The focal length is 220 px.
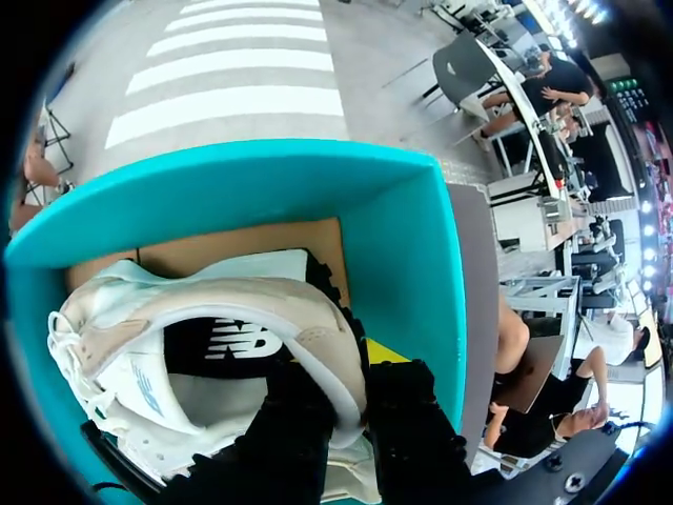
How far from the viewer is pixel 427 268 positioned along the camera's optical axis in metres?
0.12

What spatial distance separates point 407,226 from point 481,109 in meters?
1.54

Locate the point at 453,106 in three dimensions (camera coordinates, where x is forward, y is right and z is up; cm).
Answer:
(165.1, 101.7, 151.4)

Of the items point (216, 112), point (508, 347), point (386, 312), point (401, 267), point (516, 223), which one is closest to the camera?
point (401, 267)

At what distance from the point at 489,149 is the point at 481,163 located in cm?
37.6

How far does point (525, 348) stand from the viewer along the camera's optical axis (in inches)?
22.53

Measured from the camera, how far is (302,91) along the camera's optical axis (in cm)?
100.9

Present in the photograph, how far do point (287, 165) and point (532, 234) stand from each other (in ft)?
6.61

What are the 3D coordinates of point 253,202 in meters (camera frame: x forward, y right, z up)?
(0.120, -0.058, 0.034)

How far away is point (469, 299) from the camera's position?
322 millimetres

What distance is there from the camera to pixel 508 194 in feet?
3.64

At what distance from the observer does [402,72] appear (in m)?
1.39

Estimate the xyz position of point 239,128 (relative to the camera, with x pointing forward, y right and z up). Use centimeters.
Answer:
(86.5, -56.1, 65.0)

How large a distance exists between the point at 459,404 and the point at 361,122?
1.41 meters

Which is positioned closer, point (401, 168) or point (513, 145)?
point (401, 168)

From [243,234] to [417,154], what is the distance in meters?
0.16

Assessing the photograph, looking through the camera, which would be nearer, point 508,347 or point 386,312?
point 386,312

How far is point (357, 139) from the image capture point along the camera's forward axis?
1149 mm

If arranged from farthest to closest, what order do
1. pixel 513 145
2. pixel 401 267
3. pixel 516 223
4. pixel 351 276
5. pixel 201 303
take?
pixel 513 145
pixel 516 223
pixel 351 276
pixel 401 267
pixel 201 303

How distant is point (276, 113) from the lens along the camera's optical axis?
0.95 meters

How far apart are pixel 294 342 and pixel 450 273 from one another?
82 millimetres

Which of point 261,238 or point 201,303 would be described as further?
point 261,238

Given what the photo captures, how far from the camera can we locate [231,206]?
0.386 feet
